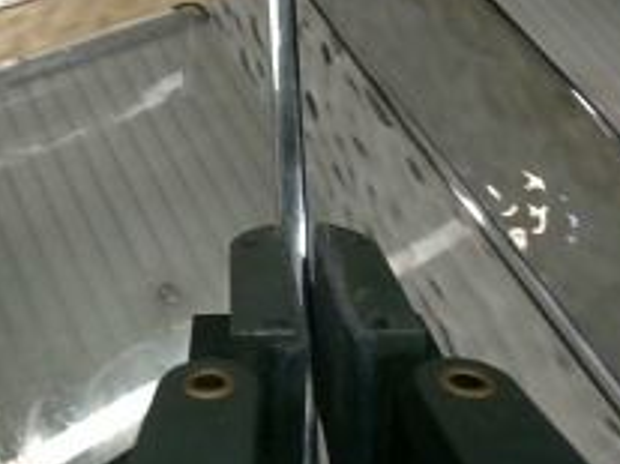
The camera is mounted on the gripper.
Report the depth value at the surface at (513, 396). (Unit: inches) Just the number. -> 2.8
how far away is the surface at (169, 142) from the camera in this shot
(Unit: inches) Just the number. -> 10.4
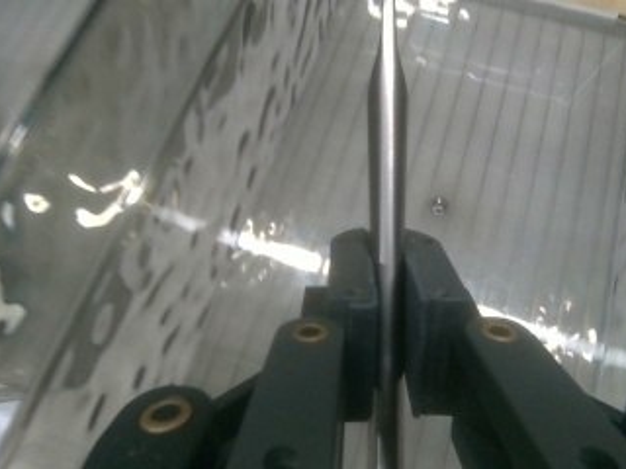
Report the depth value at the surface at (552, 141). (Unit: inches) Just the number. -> 7.1
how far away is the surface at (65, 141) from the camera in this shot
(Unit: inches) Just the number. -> 5.0
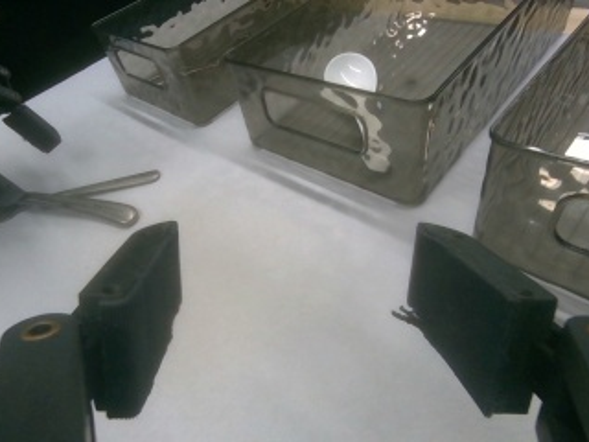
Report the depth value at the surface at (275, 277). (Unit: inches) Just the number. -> 9.5
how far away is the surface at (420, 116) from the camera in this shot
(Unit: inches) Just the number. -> 8.2
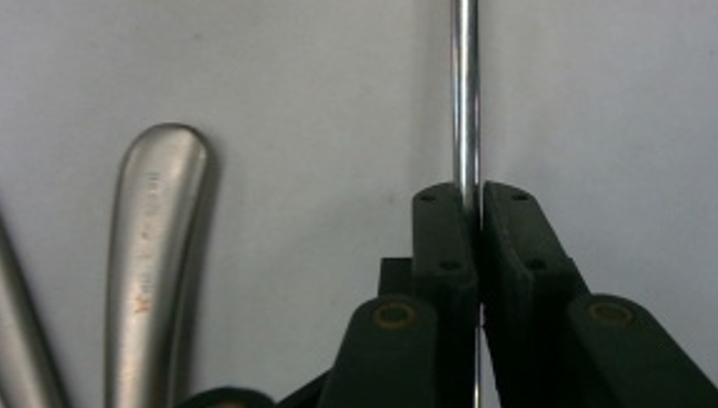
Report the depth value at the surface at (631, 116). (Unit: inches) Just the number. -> 4.7
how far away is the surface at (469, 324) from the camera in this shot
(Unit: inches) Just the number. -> 3.0
